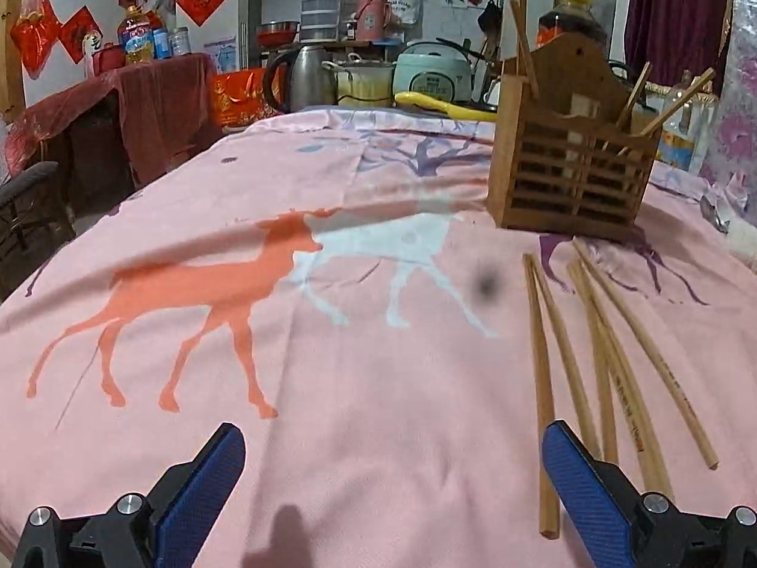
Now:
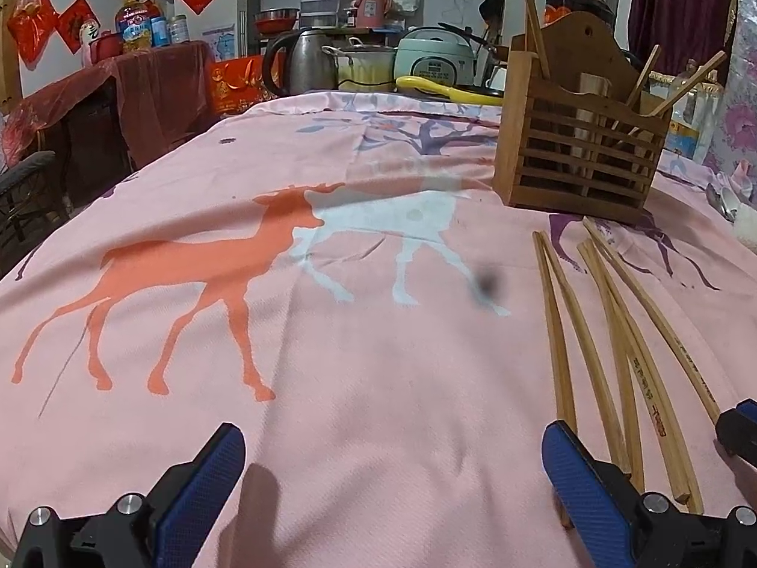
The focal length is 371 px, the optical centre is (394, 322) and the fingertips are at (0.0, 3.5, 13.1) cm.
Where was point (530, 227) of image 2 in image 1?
[520, 248]
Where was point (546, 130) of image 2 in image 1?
[537, 153]
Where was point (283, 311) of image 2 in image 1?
[284, 334]
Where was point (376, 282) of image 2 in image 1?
[371, 306]
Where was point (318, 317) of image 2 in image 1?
[317, 339]
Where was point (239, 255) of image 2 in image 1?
[243, 278]
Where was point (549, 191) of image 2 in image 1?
[539, 212]
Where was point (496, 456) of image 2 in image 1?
[480, 468]
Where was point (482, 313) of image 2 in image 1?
[470, 334]
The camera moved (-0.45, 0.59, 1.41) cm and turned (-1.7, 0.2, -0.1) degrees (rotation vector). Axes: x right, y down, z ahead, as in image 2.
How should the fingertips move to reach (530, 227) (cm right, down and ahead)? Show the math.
Same point in image 1: (520, 248)
Lens distortion: too large to triangulate
Estimated depth ≈ 27.1 cm
Right of the camera ≈ 10.6 cm
Down from the camera ≈ -7.5 cm
Offset = (right, down, depth) − fingertips = (10.6, -7.5, 27.1) − (0.0, 3.5, 13.1) = (10.6, -11.0, 14.0) cm
Would the fingertips close on that exact spot? no
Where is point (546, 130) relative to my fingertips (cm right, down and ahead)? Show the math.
Same point in image 1: (537, 153)
Lens distortion: too large to triangulate
Estimated depth ≈ 25.1 cm
Right of the camera ≈ 12.1 cm
Down from the camera ≈ -15.4 cm
Offset = (right, down, depth) − fingertips = (12.1, -15.4, 25.1) − (0.0, 3.5, 13.1) = (12.1, -18.9, 12.0) cm
Would the fingertips close on that exact spot? no
